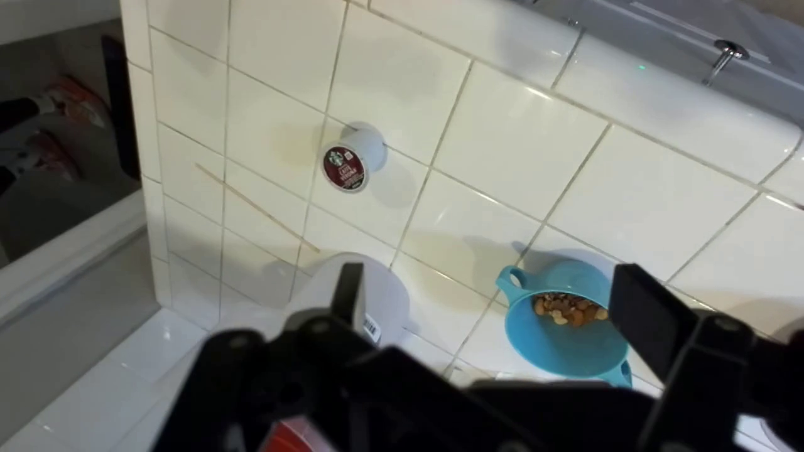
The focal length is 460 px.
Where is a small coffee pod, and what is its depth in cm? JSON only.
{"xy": [353, 156], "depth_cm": 38.8}
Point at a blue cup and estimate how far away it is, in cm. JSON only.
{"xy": [581, 352], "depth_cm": 40.8}
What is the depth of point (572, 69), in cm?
32.6
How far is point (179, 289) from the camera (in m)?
0.715
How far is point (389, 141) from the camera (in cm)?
42.1
